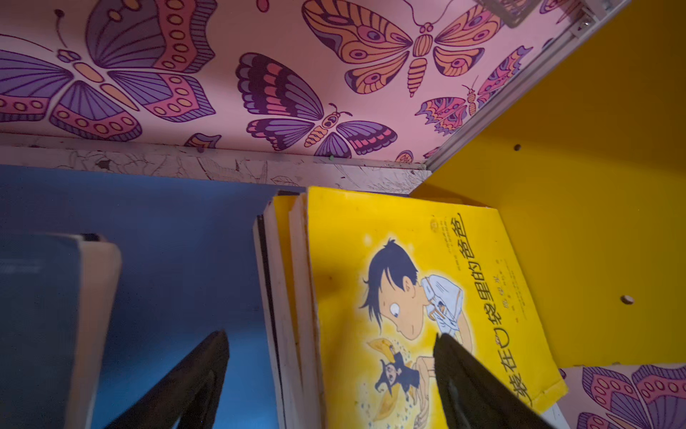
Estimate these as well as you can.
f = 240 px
> Is the yellow book at (427, 275) positioned less than 120 millimeters from the arm's fingertips? Return a boolean.
True
